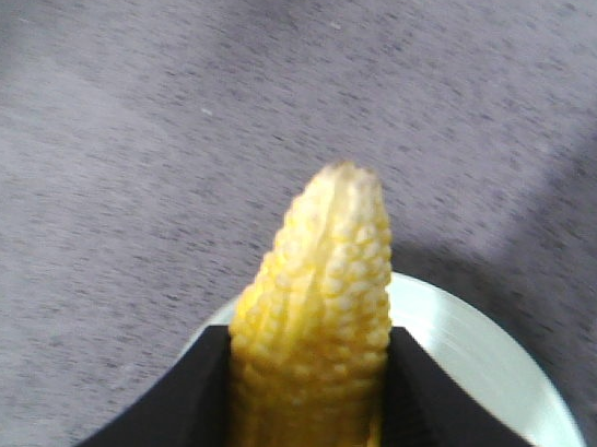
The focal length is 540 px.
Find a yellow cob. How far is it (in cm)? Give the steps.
Location: (312, 324)
Edges: (231, 334), (387, 340)
Size in pixels = √((387 - 231)² + (340 - 334)²) = 156 px
Actual size ≈ 3.2 cm
Depth = focal length · actual size / size in pixels = 540 · 3.2 / 156 = 11.1 cm
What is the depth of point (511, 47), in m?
0.255
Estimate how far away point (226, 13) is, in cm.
31.4
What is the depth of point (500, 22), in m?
0.258
